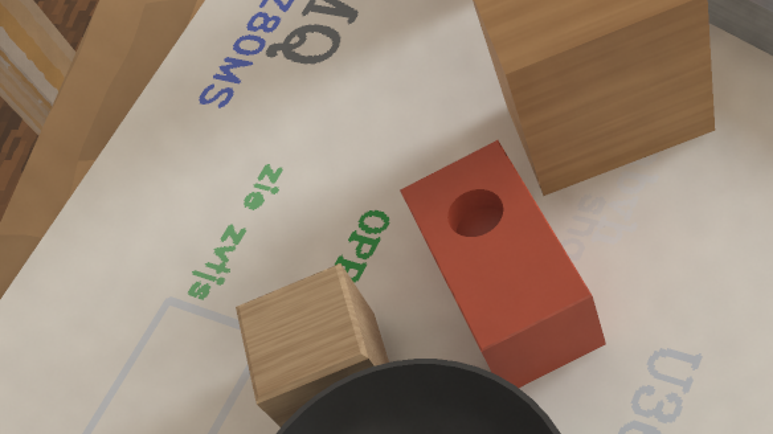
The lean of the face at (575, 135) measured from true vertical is 0°.
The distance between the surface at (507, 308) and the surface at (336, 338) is 1.9 inches.
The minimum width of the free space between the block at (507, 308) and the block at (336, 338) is 1.0 inches.
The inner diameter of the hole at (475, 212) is 0.6 inches.
